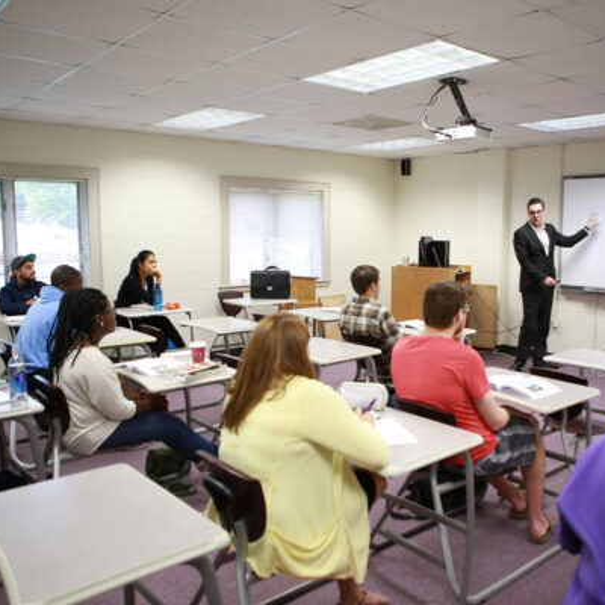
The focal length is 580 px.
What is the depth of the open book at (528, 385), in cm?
282.6
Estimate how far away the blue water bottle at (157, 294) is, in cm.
577.3
